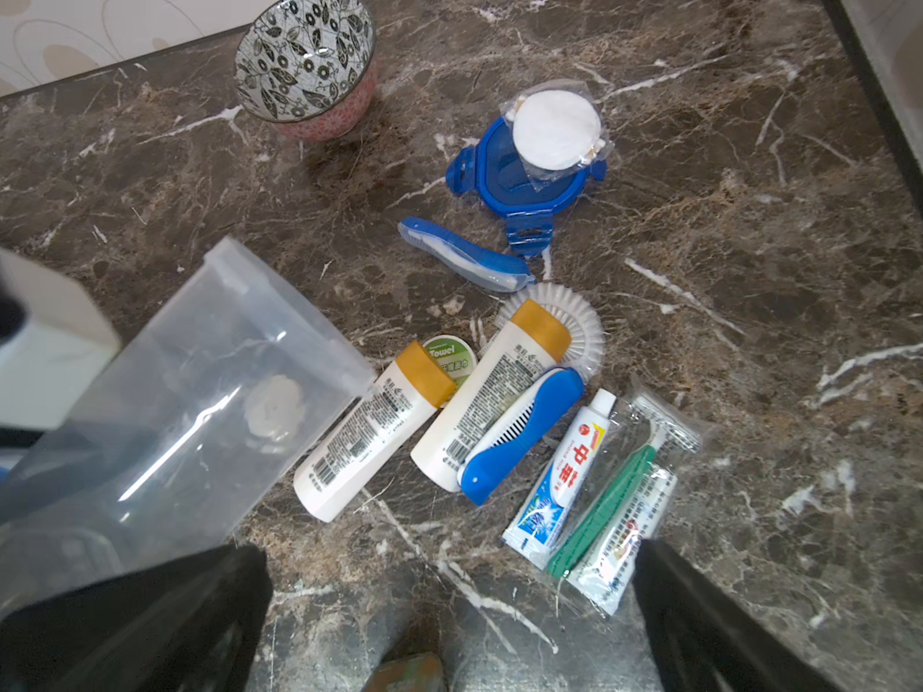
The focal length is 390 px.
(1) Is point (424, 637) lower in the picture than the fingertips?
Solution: Yes.
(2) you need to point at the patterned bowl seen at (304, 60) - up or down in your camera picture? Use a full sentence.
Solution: To line up on the patterned bowl seen at (304, 60), the camera view shows the gripper should go up.
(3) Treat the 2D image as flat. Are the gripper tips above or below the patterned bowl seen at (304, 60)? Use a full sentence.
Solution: The gripper tips appear below the patterned bowl seen at (304, 60) in the 2D image.
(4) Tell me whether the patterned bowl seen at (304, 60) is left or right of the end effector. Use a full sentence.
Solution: Measured against the claw, the patterned bowl seen at (304, 60) lies left.
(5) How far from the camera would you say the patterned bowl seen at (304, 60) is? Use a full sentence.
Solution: The camera is separated from the patterned bowl seen at (304, 60) by 13.3 in.
